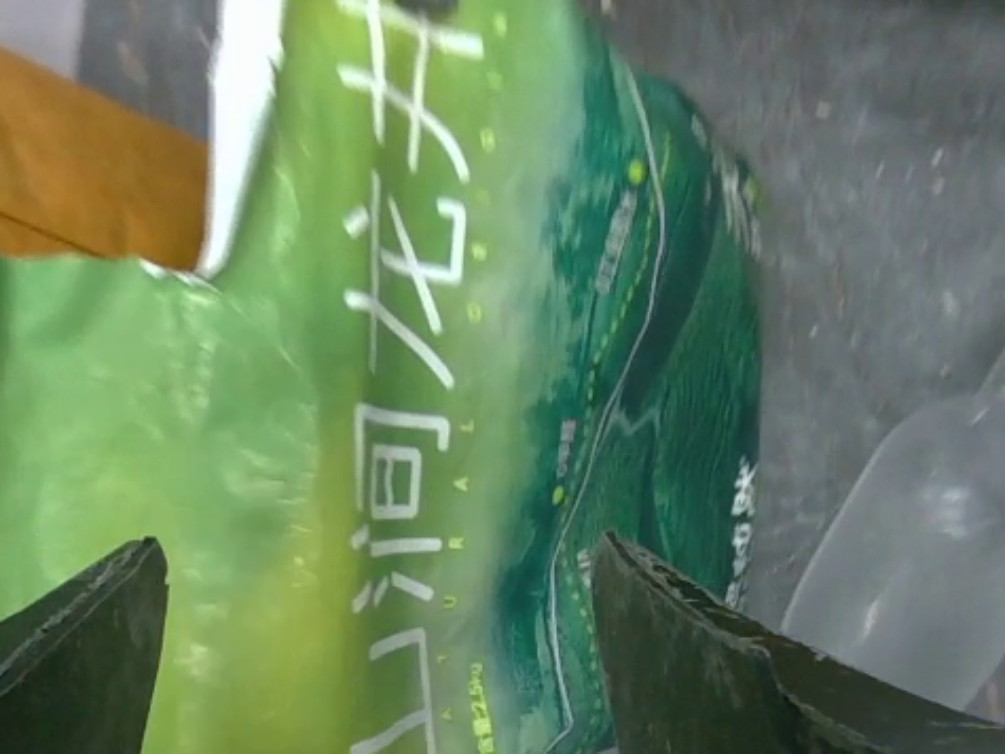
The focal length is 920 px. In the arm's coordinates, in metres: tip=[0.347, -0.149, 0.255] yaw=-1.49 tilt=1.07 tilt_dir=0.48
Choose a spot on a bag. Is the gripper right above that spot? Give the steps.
Bag: at (441, 390)
Going straight down, the gripper lands at: (719, 530)
Gap right in the picture ≈ -0.024 m
Gap up in the picture ≈ 0.036 m
Picture right, in the arm's axes = (cos(yaw), sin(yaw)) = (cos(-1.49), sin(-1.49)) = (0.081, -0.997)
Picture up, in the arm's axes = (-sin(yaw), cos(yaw)) = (0.997, 0.081)
Move = gap right × picture right + gap up × picture up = -0.024 × (0.081, -0.997) + 0.036 × (0.997, 0.081) = (0.034, 0.027) m
Target = tip + move = (0.347, -0.149) + (0.034, 0.027) = (0.381, -0.122) m
Length of the move = √(0.034² + 0.027²) = 0.043 m
Lined up (within 0.02 m)? 0.043 ≥ 0.02, so no
